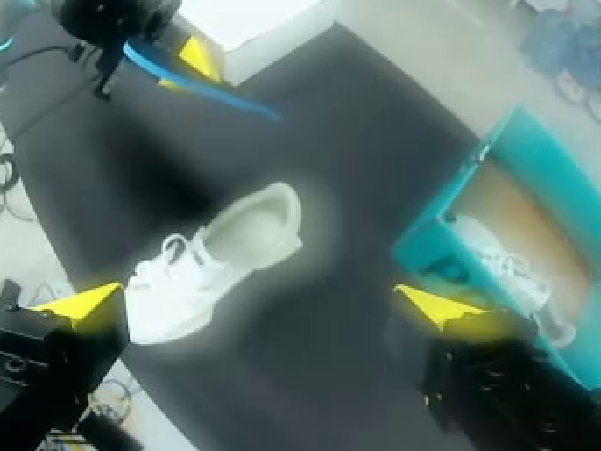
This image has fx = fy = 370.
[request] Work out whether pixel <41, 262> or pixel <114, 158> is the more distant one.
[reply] Pixel <41, 262>
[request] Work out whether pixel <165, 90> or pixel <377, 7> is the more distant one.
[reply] Pixel <377, 7>
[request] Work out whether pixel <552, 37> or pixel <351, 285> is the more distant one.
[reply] Pixel <552, 37>
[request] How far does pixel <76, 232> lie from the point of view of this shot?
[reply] 50.1 centimeters
